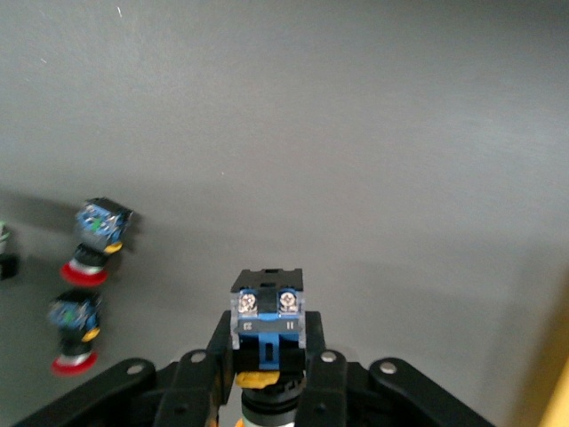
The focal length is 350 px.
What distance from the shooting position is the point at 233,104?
305 mm

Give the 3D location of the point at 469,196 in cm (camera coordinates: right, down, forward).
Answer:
(16.4, -1.7, 30.7)

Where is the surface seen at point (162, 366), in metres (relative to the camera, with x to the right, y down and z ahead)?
(-0.134, 0.164, 0.368)

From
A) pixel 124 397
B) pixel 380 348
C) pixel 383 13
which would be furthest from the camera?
pixel 380 348

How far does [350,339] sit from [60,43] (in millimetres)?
387

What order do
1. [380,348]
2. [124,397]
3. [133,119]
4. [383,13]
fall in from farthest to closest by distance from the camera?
1. [380,348]
2. [133,119]
3. [383,13]
4. [124,397]

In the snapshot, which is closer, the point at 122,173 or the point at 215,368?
the point at 215,368

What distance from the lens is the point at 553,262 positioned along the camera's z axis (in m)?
0.31

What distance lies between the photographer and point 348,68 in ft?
0.96

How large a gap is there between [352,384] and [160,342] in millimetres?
308

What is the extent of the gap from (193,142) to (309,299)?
18.6cm

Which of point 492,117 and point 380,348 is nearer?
point 492,117

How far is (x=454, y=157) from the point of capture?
30.1cm

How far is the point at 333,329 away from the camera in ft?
1.13

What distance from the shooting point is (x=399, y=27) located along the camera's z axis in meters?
0.28

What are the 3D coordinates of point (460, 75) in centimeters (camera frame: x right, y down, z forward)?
(14.5, -11.7, 28.6)

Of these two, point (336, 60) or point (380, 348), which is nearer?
point (336, 60)

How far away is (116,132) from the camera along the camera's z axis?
1.042 feet

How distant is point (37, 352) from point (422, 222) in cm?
42.9

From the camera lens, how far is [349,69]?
11.49 inches

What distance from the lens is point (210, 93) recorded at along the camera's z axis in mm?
304

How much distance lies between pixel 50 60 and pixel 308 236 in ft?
0.93

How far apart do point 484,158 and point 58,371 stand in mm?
453
